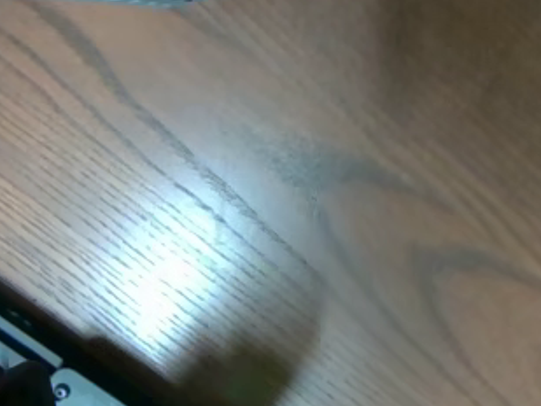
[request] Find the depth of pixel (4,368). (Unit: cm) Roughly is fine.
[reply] 36
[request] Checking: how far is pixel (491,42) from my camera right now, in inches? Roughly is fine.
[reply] 12
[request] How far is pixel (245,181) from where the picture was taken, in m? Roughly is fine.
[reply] 0.34
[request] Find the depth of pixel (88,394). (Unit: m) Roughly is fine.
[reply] 0.34
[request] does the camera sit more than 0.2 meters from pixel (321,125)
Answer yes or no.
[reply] Yes
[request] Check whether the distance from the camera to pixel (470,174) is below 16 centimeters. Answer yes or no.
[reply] No
